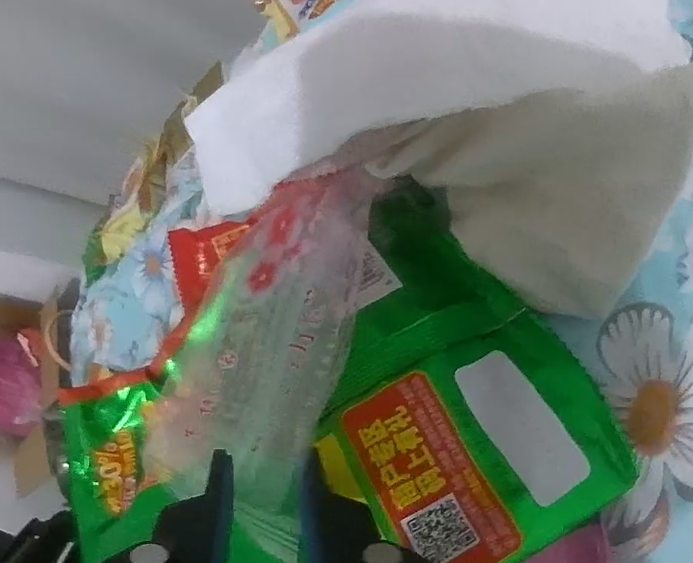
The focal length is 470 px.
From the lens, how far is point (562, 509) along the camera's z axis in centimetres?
11.2

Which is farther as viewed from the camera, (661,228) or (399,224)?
(399,224)

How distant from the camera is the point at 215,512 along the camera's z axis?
89 mm

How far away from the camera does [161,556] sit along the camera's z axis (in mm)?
70

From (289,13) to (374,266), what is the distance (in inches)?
9.48

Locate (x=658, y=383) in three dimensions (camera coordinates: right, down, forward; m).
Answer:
(0.105, 0.028, 0.130)

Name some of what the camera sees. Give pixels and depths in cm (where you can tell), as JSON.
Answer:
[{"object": "crumpled white tissue", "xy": [450, 40]}, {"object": "green foil bag", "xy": [473, 429], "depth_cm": 13.2}]

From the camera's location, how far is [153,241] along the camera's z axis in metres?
0.363

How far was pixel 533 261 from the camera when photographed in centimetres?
15.1

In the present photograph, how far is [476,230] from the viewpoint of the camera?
6.32 inches

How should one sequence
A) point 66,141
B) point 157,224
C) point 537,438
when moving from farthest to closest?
1. point 66,141
2. point 157,224
3. point 537,438

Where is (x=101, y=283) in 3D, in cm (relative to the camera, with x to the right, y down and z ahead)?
(-24.4, -0.4, 43.1)

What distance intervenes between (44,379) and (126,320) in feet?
2.804

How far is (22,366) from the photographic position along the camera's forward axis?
1015mm

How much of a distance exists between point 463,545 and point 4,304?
4.351ft

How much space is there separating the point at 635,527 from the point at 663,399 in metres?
0.042

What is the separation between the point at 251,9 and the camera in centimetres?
90.1

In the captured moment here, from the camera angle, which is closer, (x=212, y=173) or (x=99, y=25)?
(x=212, y=173)
